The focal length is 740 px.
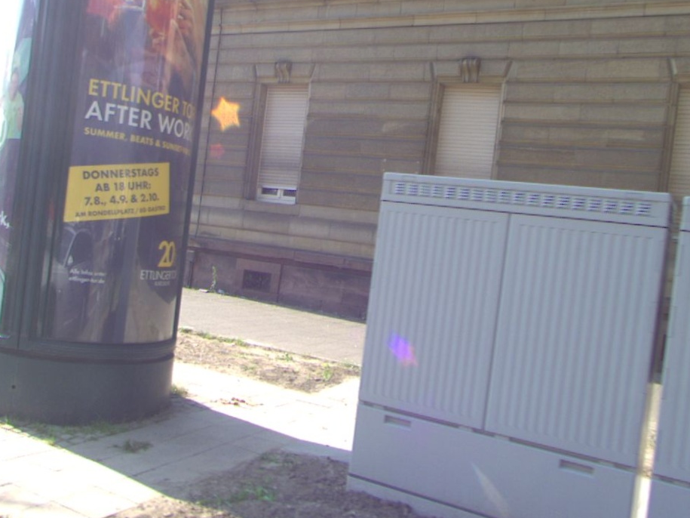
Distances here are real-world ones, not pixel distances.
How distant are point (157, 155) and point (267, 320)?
572 centimetres

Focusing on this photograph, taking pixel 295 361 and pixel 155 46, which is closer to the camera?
pixel 155 46

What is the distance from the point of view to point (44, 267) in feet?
15.6

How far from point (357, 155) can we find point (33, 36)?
8.23m

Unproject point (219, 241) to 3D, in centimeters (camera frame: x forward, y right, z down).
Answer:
(1380, -237, -31)

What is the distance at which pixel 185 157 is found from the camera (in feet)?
17.5

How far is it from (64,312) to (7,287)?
1.45ft

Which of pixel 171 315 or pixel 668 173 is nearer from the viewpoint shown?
pixel 171 315

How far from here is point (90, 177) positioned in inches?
189

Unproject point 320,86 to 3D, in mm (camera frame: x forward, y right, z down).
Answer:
(13060, -441, -2920)

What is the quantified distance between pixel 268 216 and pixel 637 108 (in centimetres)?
623

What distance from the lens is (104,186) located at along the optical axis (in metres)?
4.80

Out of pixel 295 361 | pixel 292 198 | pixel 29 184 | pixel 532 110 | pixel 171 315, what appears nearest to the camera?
pixel 29 184

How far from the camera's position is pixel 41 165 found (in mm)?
4742

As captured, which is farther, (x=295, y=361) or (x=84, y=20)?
(x=295, y=361)

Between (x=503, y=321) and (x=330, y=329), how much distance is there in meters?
6.84

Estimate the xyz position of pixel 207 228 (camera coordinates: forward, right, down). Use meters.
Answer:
(14.05, -2.65, -0.56)

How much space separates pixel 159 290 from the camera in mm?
5230

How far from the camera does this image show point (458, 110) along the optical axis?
484 inches

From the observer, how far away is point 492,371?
380cm

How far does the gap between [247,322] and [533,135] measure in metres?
5.08

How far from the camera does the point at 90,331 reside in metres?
4.85

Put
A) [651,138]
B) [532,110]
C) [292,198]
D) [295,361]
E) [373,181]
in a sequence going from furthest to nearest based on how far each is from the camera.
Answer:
1. [292,198]
2. [373,181]
3. [532,110]
4. [651,138]
5. [295,361]
